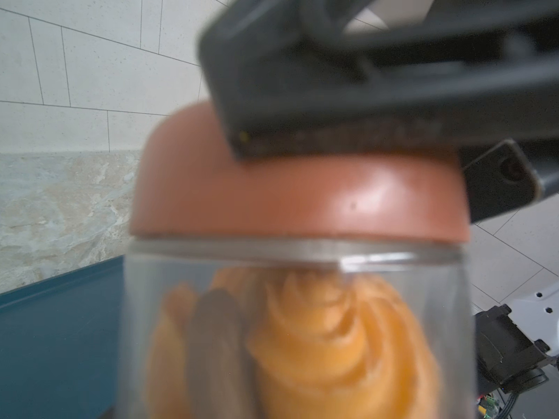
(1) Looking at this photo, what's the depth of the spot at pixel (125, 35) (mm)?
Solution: 467 mm
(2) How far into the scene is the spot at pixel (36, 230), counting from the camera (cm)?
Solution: 32.0 cm
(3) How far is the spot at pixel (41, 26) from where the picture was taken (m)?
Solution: 0.392 m
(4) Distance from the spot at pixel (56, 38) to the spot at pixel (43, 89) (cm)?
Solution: 8.0 cm
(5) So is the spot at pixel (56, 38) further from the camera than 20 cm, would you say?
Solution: Yep
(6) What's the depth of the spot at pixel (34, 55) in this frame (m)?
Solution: 0.401 m
